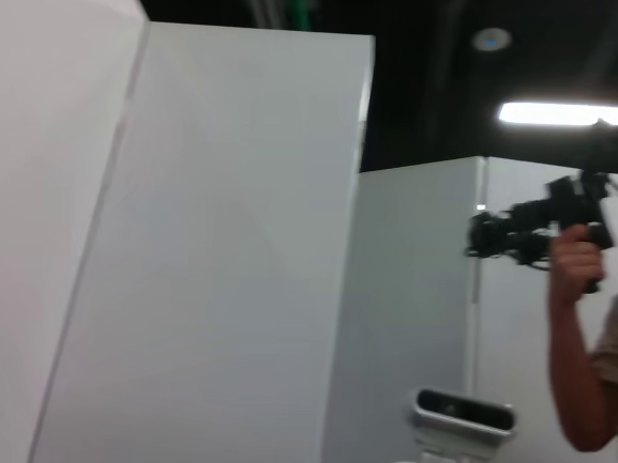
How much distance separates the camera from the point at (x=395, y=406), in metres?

1.415m.

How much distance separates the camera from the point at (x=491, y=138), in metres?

5.079m.

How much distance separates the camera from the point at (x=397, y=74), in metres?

4.050m.

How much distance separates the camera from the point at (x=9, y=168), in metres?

0.784m.

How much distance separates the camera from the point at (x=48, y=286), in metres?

0.894m.

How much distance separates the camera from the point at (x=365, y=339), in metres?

1.526m.

